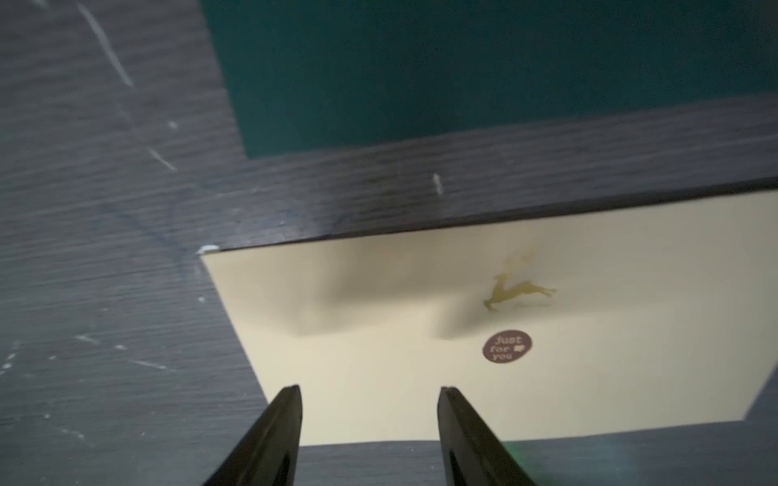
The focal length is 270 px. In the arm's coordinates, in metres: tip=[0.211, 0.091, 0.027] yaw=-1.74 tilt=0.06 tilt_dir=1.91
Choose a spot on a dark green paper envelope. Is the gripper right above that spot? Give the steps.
Dark green paper envelope: pixel (341, 73)
Going straight down, the gripper lands at: (382, 345)
Error right in the picture ~ -0.012 m
Error up in the picture ~ 0.092 m
Picture right, in the arm's axes = (cos(yaw), sin(yaw)) = (cos(-1.74), sin(-1.74)) = (-0.168, -0.986)
Picture up, in the arm's axes = (-sin(yaw), cos(yaw)) = (0.986, -0.168)
Move = error right * picture right + error up * picture up = -0.012 * (-0.168, -0.986) + 0.092 * (0.986, -0.168) = (0.093, -0.004) m
Goal = tip + move = (0.211, 0.091) + (0.093, -0.004) = (0.304, 0.087) m
Length of the move = sqrt(0.093**2 + (-0.004)**2) = 0.093 m
Lined up (within 0.02 m)? 0.093 >= 0.02, so no
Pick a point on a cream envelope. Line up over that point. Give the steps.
Cream envelope: pixel (638, 296)
Going straight down, the gripper lands at: (382, 345)
Error right in the picture ~ 0.093 m
Error up in the picture ~ 0.028 m
Picture right, in the arm's axes = (cos(yaw), sin(yaw)) = (cos(-1.74), sin(-1.74)) = (-0.168, -0.986)
Picture up, in the arm's axes = (-sin(yaw), cos(yaw)) = (0.986, -0.168)
Move = error right * picture right + error up * picture up = 0.093 * (-0.168, -0.986) + 0.028 * (0.986, -0.168) = (0.012, -0.096) m
Goal = tip + move = (0.211, 0.091) + (0.012, -0.096) = (0.223, -0.005) m
Length of the move = sqrt(0.012**2 + (-0.096)**2) = 0.097 m
Lined up before the move (within 0.02 m)? 0.097 >= 0.02, so no
